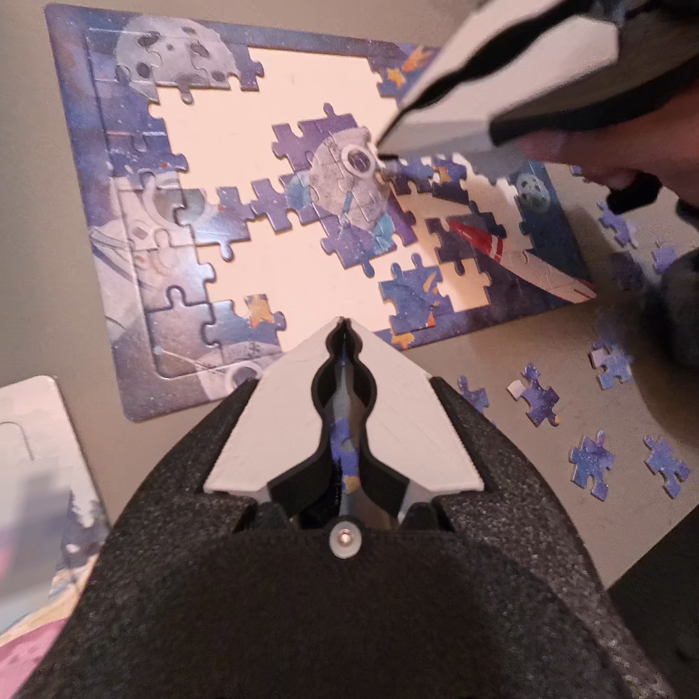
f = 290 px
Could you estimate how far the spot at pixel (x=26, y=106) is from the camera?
about 138mm
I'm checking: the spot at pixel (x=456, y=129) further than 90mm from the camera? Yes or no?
yes
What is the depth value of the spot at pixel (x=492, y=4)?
about 127mm
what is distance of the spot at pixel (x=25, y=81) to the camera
about 139mm
